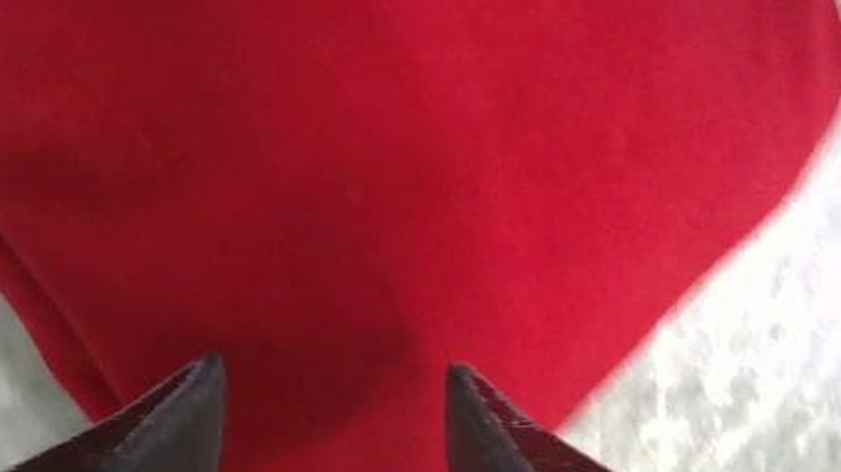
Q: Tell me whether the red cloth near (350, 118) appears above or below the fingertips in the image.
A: Above.
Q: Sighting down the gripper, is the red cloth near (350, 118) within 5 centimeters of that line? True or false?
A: true
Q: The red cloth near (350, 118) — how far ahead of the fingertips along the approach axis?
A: Approx. 6.2 centimeters.
